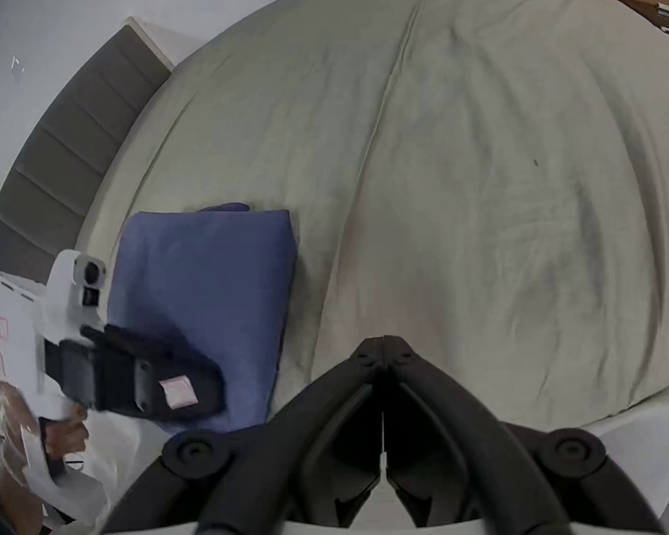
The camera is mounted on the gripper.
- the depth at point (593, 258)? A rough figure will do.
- 114 mm
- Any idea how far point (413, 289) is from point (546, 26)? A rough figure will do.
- 369 mm
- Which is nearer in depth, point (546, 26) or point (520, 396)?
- point (520, 396)
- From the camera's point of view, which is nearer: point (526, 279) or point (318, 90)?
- point (526, 279)
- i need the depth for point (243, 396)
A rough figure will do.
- 172 mm
